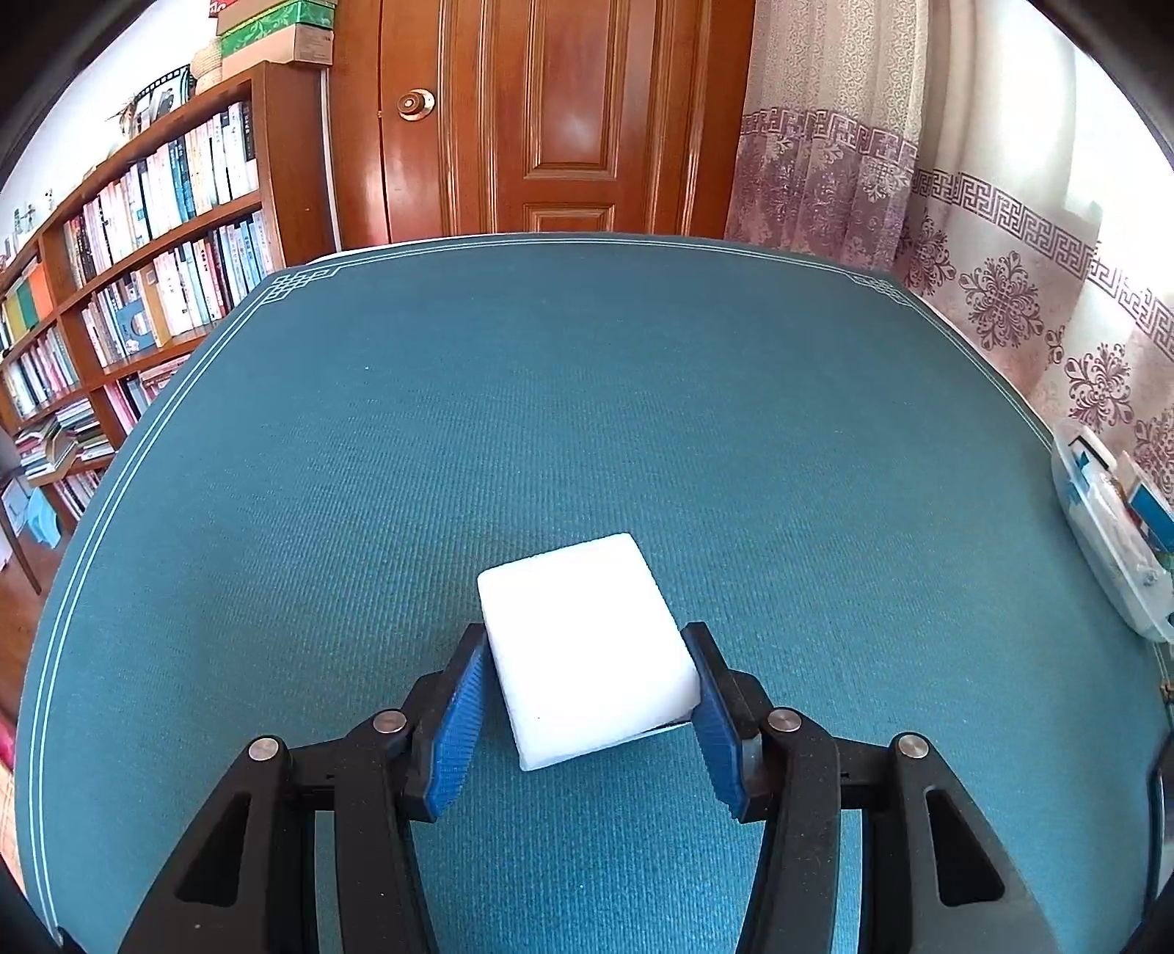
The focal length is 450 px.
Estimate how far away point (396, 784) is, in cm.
6.3
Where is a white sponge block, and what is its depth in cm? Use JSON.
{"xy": [593, 660], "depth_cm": 10.0}
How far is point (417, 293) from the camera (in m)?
0.29
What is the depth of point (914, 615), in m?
0.15
